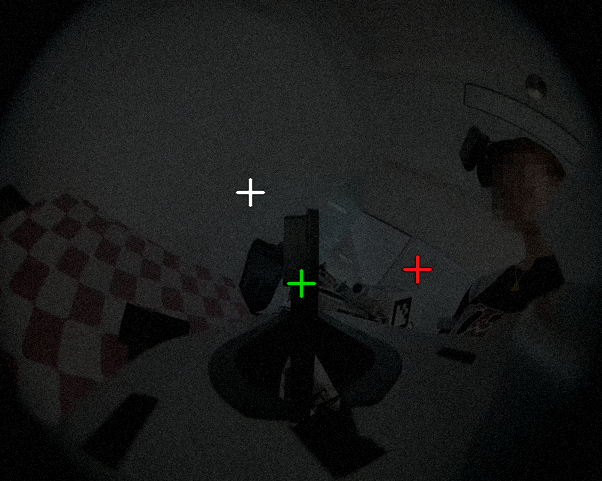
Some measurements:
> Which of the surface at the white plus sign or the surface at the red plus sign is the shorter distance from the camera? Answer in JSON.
{"value": "surface at the white plus sign"}
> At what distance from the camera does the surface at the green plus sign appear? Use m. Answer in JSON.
{"value_m": 0.10}
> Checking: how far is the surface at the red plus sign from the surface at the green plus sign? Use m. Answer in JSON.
{"value_m": 2.04}
